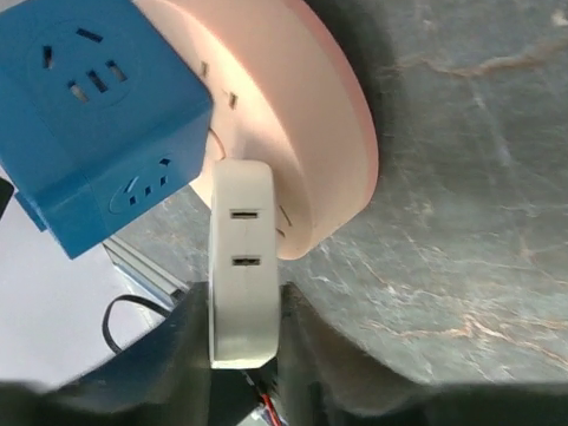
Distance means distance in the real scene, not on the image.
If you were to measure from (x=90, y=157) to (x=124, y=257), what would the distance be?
18.37 inches

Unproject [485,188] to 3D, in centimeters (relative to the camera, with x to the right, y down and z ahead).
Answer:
(5.4, -0.7, 14.1)

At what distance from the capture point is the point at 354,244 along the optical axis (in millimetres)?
204

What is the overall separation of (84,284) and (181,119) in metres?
0.558

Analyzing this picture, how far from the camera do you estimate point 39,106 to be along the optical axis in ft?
0.437

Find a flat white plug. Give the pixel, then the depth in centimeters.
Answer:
(242,259), 12.7 centimeters

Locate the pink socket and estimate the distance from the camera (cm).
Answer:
[284,104], 13.1 cm

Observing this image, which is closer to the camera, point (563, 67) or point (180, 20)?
point (563, 67)

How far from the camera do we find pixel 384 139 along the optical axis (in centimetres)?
16.0

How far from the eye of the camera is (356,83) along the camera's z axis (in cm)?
14.0

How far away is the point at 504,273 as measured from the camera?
6.01 inches

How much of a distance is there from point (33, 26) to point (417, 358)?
7.31 inches

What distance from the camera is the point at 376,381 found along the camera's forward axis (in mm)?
78

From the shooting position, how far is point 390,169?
0.543 feet

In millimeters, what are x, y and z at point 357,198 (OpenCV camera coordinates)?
(21, -4, 154)

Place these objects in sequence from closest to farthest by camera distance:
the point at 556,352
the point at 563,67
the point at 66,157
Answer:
the point at 563,67 → the point at 66,157 → the point at 556,352

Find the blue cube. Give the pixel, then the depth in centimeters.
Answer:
[76, 104], 13.5 centimeters

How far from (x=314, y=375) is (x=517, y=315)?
0.336 feet

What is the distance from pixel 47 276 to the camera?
601mm

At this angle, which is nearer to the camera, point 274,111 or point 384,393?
point 384,393
